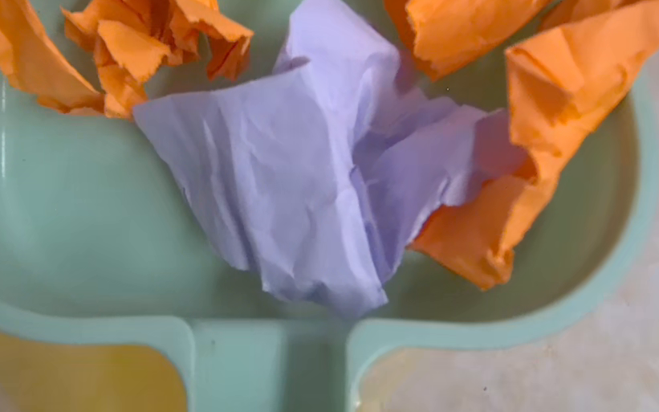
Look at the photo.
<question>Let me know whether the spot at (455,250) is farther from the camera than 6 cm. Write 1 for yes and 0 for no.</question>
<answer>1</answer>
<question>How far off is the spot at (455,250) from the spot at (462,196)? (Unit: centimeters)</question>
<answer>They're about 1.1 cm apart.</answer>
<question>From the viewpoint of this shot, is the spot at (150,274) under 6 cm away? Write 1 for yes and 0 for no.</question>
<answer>0</answer>
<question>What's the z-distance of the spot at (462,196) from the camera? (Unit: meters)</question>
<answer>About 0.119 m from the camera.</answer>
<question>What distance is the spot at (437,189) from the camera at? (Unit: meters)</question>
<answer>Estimated at 0.119 m.</answer>
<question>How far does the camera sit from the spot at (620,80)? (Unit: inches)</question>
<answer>It's roughly 4.0 in from the lens.</answer>
